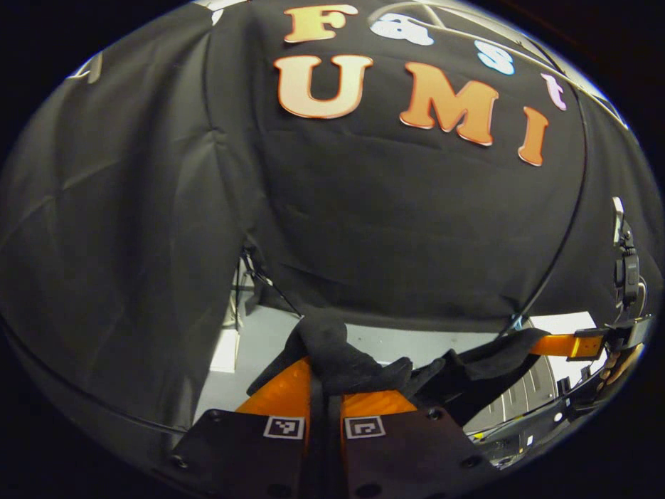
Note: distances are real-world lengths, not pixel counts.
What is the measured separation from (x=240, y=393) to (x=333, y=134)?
126.0cm

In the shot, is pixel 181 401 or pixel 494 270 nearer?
pixel 181 401

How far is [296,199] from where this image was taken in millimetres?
919

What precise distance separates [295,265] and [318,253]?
0.156 metres

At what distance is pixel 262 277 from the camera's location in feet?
3.902

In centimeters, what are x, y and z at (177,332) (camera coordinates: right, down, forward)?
(-59.1, 35.6, 66.8)

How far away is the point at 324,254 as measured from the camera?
3.456 feet

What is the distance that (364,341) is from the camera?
111.4 centimetres

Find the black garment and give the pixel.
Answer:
(354,361)

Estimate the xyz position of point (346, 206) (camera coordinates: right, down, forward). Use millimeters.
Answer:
(55, -194, 896)

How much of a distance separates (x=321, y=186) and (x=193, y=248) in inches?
22.65

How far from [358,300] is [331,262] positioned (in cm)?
29.8

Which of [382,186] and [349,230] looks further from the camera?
[349,230]

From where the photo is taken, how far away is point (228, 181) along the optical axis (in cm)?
87.5

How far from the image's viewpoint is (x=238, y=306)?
121.5 centimetres

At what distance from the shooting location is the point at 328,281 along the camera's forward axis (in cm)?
114.9

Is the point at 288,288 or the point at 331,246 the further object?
the point at 288,288

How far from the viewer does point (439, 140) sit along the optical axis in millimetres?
678
